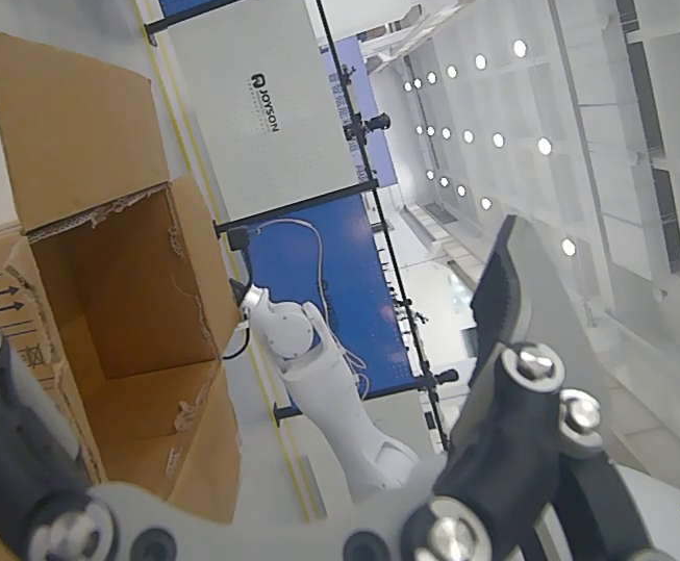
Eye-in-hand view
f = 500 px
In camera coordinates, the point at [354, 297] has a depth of 3.51 meters.
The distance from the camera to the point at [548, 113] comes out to 6.16 meters.
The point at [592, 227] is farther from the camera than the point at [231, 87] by 3.13 meters.
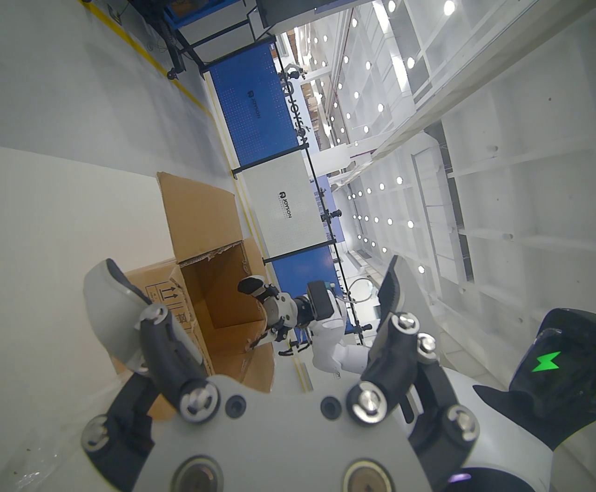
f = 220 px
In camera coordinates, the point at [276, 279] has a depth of 3.48 meters.
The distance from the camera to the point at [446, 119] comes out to 4.33 meters.
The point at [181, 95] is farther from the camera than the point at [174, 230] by 2.01 meters.
